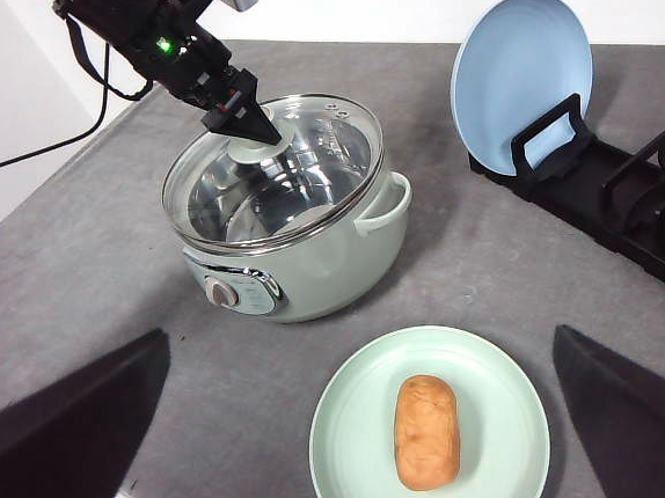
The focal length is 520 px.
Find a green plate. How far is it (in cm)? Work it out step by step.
Pixel: (353, 431)
Edge pixels: (315, 411), (543, 411)
Apparent size = 543 - 315 = 228 px
Real size ≈ 19.6 cm
Depth = focal length * real size / apparent size = 520 * 19.6 / 228 = 44.7 cm
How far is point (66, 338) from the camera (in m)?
0.652
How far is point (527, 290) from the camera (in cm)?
53.6
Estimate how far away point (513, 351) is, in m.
0.496
